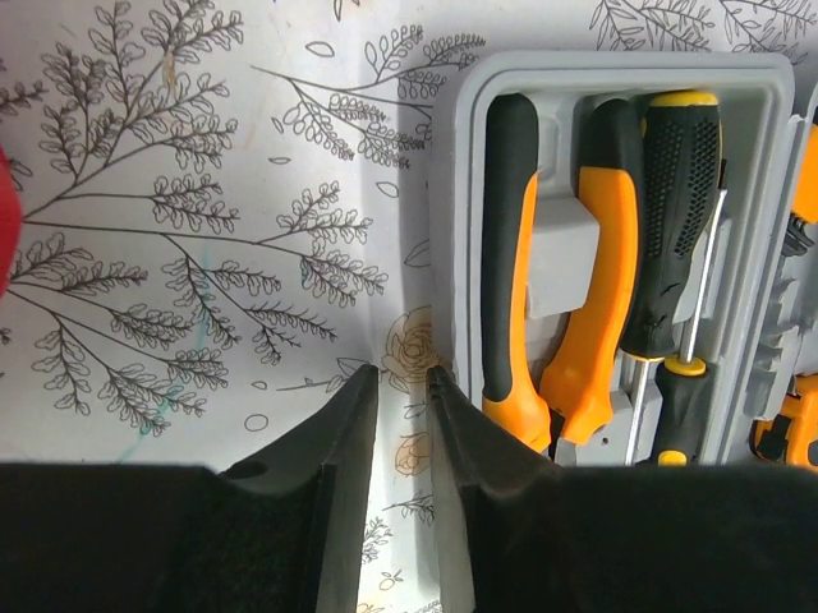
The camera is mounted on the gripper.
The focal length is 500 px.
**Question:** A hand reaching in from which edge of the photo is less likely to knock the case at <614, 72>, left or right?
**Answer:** left

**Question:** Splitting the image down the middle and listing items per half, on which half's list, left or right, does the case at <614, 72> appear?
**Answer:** right

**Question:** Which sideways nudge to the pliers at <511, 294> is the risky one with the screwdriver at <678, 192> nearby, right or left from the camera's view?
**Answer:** right

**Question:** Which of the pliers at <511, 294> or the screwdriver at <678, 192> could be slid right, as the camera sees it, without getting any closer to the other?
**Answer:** the screwdriver

